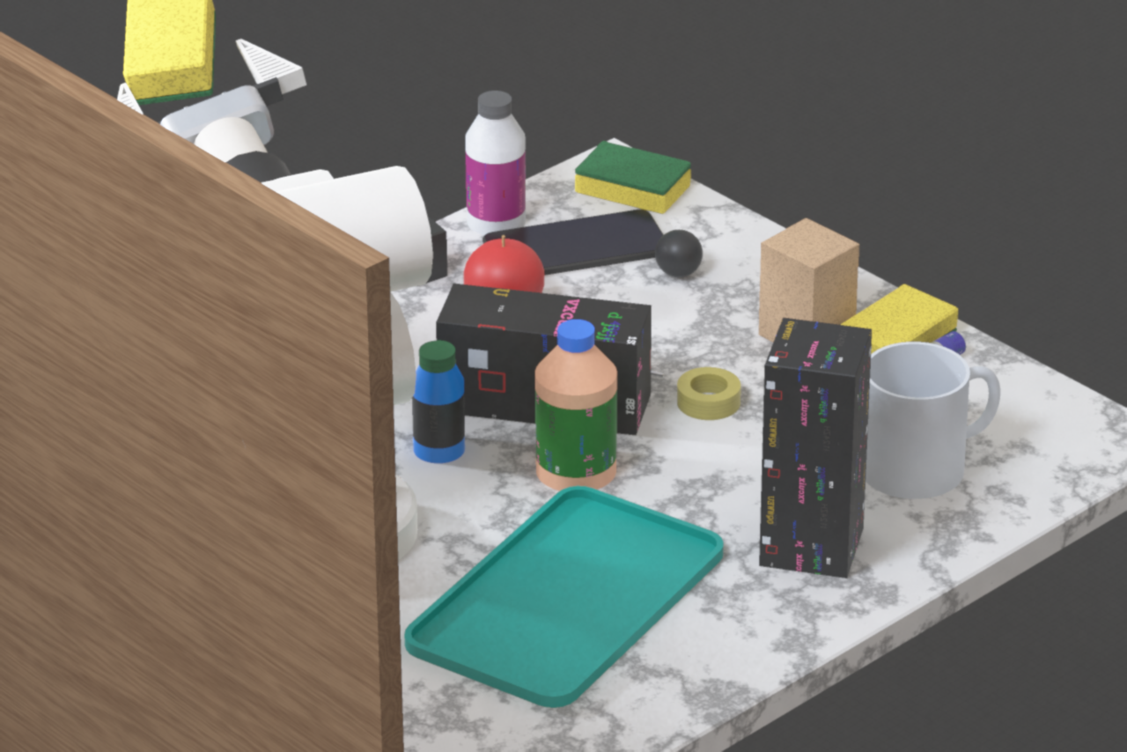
If you measured straight from the spot at (470,164) to the mug at pixel (921,418) with a ruler, what would you get, in meters? Answer in a sentence.
The straight-line distance between the spot at (470,164) and the mug at pixel (921,418) is 0.57 m.
which of the spot at (902,276) and the spot at (503,348) does the camera see from farther away
Answer in a sentence.
Comparing how far the spot at (902,276) and the spot at (503,348) are from the camera, the farther is the spot at (902,276).
what is distance of the tray at pixel (563,596) to the camera
(Unit: meters) Answer in a sentence.
The tray at pixel (563,596) is at a depth of 3.33 m.
depth from camera for the spot at (470,164)
(Unit: meters) Answer in a sentence.
Relative to the camera, the spot at (470,164) sits at a depth of 3.77 m.
Does the spot at (586,299) sit beyond the 5.2 m mark from the camera?
No
Which is farther out, the spot at (583,491) or the spot at (1084,365)? Answer in a sentence.
Of the spot at (583,491) and the spot at (1084,365), the one sitting further away is the spot at (1084,365).
How far is the mug at pixel (921,418) from where the picture was taken, in meters? Answer in a sentence.
Measured from the camera, the mug at pixel (921,418) is 3.40 m away.
I want to know how far the sponge at pixel (169,49) is from the camera. (Unit: meters) Answer in a sentence.
In camera coordinates, the sponge at pixel (169,49) has a depth of 3.54 m.
